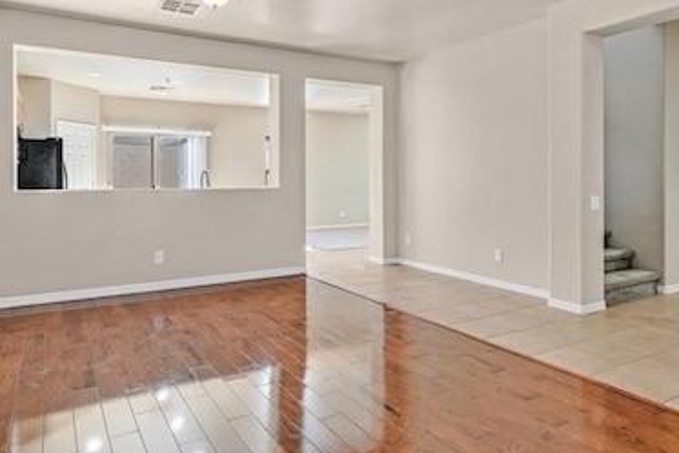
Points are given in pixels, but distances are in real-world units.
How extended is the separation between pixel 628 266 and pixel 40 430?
5.32 metres

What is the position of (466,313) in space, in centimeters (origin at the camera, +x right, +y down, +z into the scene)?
(111, 74, 452)

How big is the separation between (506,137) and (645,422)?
3353mm

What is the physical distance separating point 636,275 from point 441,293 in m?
1.90

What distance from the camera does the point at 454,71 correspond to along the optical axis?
5.93m

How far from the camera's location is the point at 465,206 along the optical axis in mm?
5909

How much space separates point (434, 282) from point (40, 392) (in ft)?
12.8

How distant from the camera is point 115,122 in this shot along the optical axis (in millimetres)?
9043

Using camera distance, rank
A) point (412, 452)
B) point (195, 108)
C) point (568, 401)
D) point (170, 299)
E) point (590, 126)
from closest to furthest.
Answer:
point (412, 452) → point (568, 401) → point (590, 126) → point (170, 299) → point (195, 108)

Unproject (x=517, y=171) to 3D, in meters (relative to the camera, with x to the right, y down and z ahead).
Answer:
(1.85, -0.58, 5.21)

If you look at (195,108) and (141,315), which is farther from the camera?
(195,108)

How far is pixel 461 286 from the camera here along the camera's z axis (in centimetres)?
558

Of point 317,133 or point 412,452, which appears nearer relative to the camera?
point 412,452

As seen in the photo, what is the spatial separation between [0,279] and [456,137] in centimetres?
486

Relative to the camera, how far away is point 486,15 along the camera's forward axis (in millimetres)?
4706

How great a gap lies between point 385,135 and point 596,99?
300 cm

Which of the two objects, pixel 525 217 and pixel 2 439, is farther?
pixel 525 217

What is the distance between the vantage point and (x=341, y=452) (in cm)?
235

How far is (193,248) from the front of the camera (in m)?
5.64

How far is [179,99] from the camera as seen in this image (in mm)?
9378

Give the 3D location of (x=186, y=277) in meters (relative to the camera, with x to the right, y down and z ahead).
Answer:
(-1.64, 0.52, 5.63)

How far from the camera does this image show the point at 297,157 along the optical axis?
6.06 m

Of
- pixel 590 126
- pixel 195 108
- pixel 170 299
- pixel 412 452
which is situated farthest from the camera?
pixel 195 108
